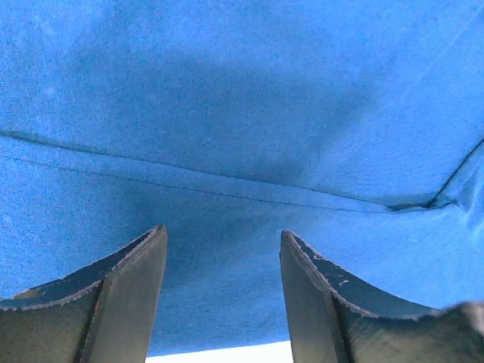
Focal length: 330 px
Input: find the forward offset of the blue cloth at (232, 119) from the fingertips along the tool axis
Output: 4 cm
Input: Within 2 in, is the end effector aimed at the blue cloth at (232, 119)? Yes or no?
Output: yes
